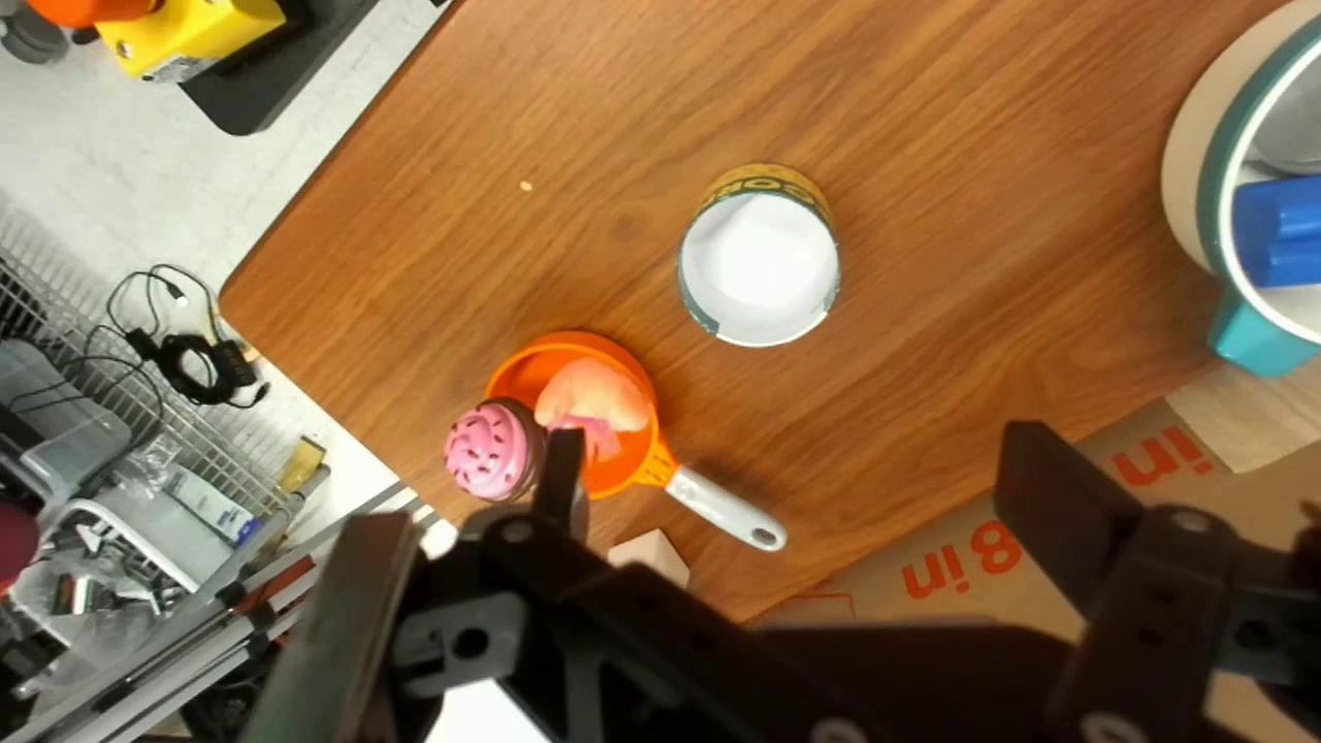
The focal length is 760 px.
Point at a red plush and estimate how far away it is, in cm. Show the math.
Pixel: (593, 392)
Edge pixels: (551, 378), (631, 431)
Size in the image = √((631 − 551)² + (431 − 378)²) = 96 px
Real size ≈ 4.4 cm
Distance from the camera = focal length × real size / size in the image = 760 × 4.4 / 96 = 34.8 cm
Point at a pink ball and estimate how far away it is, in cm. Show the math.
Pixel: (485, 452)
Edge pixels: (456, 482), (534, 421)
Size in the image = √((534 − 456)² + (482 − 421)²) = 99 px
Real size ≈ 4.4 cm
Distance from the camera = focal length × real size / size in the image = 760 × 4.4 / 99 = 33.8 cm
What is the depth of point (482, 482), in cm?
34.2
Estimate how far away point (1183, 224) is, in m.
0.293
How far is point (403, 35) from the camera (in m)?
1.075
